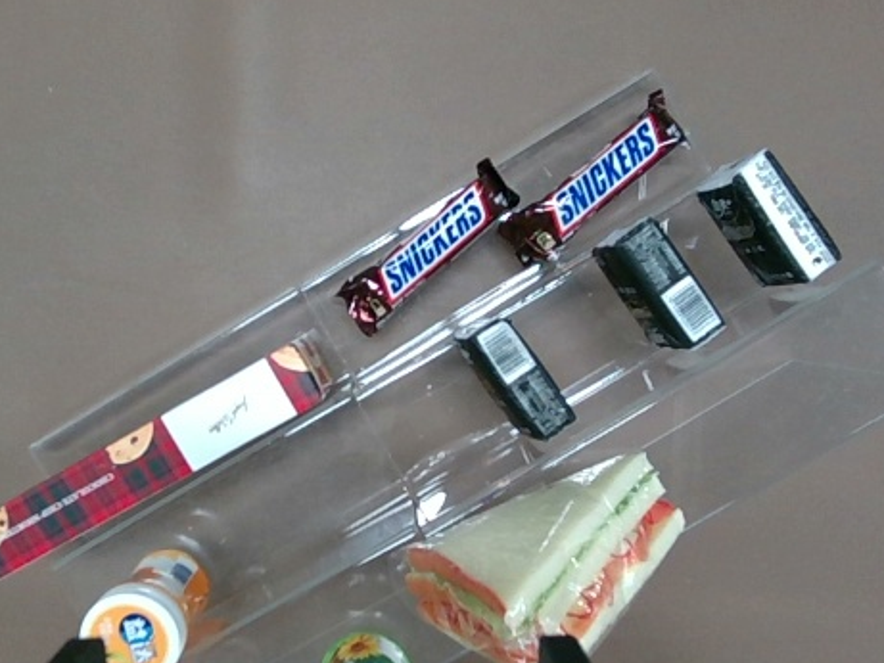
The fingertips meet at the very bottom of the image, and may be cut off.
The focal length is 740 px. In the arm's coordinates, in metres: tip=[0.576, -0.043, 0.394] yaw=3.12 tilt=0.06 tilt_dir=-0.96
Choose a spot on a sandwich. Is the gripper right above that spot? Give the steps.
Sandwich: pixel (549, 562)
Spot straight below the gripper: (385, 419)
Error right in the picture ≈ 0.078 m
Error up in the picture ≈ -0.036 m
Picture right, in the arm's axes = (cos(yaw), sin(yaw)) = (cos(3.12), sin(3.12)) = (-1.000, 0.022)
Picture up, in the arm's axes = (-sin(yaw), cos(yaw)) = (-0.022, -1.000)
Move = error right × picture right + error up × picture up = 0.078 × (-1.000, 0.022) + (-0.036) × (-0.022, -1.000) = (-0.077, 0.038) m
Target = tip + move = (0.576, -0.043) + (-0.077, 0.038) = (0.499, -0.005) m
Length of the move = √((-0.077)² + 0.038²) = 0.086 m
Lined up (within 0.02 m)? 0.086 ≥ 0.02, so no
